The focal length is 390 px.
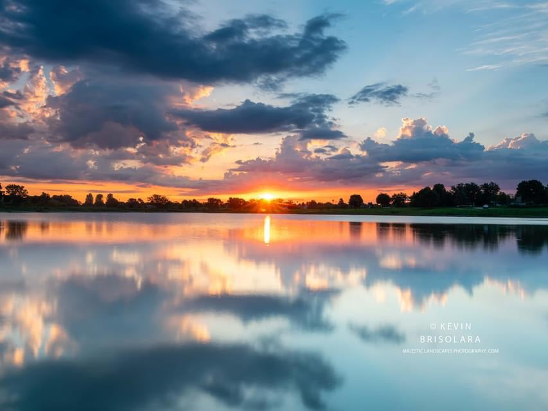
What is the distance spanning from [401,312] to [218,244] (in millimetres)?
19873

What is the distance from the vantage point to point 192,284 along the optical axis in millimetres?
15140

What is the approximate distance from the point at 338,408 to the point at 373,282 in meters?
10.2

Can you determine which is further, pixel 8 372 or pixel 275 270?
pixel 275 270

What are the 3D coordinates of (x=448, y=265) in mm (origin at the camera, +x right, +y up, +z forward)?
(9143, -3170, 20756)

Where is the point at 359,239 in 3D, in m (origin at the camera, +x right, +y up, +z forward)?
(7.97, -3.17, 36.74)

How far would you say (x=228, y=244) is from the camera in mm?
30284

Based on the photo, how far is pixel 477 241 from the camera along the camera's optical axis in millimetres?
34662

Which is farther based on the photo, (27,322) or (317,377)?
(27,322)

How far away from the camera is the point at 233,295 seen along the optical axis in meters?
13.3

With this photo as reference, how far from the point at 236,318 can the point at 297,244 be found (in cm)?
2120

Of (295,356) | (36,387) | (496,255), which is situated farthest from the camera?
(496,255)

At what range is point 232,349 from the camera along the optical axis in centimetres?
838

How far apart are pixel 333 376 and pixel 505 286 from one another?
12.0 meters

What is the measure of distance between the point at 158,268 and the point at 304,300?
28.5 ft

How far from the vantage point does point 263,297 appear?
43.4ft

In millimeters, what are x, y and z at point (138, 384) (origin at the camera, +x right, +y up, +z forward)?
(-2333, -3080, 6693)

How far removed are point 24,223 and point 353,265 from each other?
55782 mm

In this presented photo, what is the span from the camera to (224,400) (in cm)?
632

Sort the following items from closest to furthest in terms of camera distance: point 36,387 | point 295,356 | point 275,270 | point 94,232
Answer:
point 36,387 → point 295,356 → point 275,270 → point 94,232

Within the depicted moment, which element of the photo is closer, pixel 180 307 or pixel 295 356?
pixel 295 356

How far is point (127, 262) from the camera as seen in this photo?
20.1 metres

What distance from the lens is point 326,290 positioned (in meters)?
14.4
